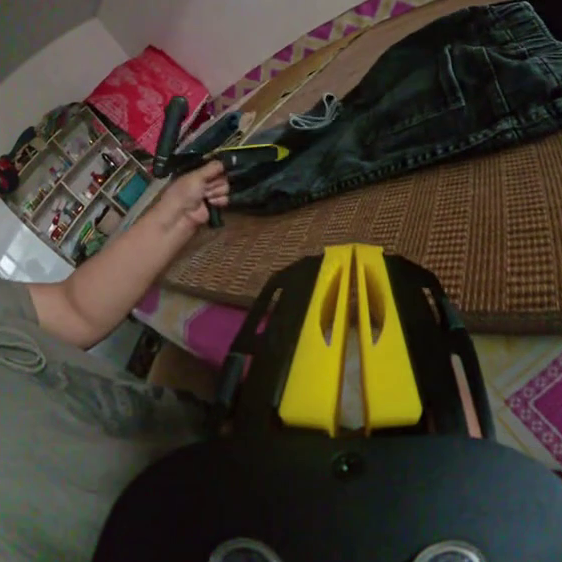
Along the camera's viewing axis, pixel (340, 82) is 0.694 m out.
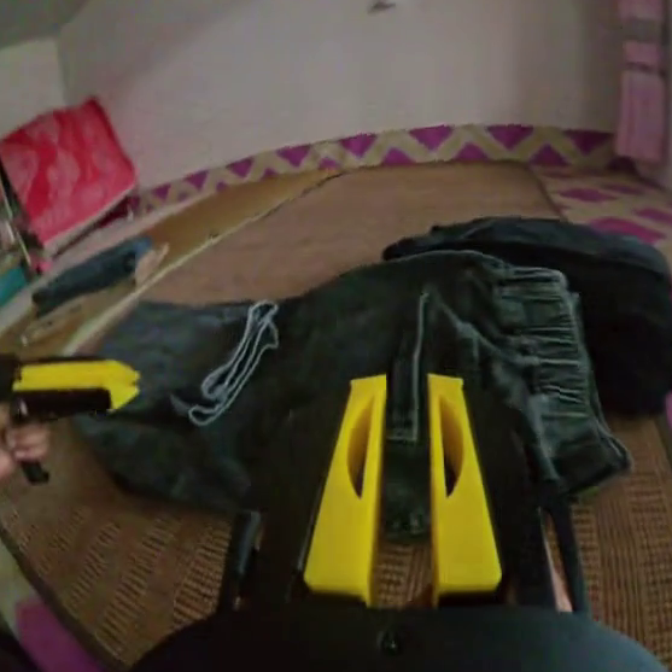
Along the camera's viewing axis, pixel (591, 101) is 1.147 m out.
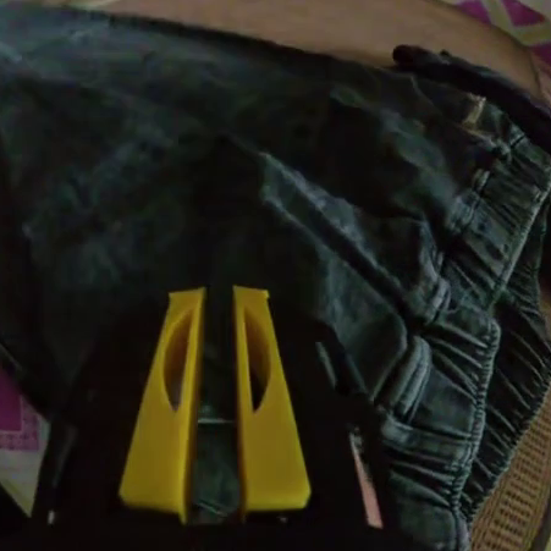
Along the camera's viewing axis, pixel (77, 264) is 0.212 m out.
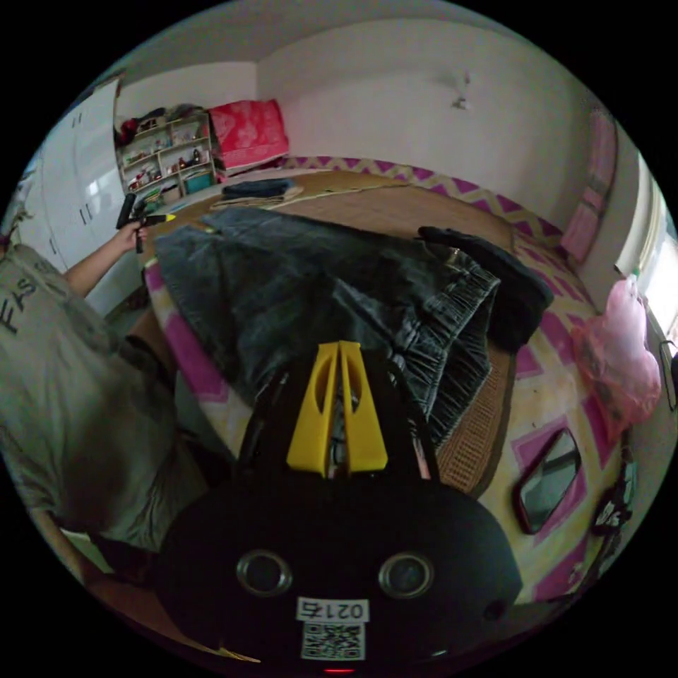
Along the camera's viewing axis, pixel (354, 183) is 1.131 m out.
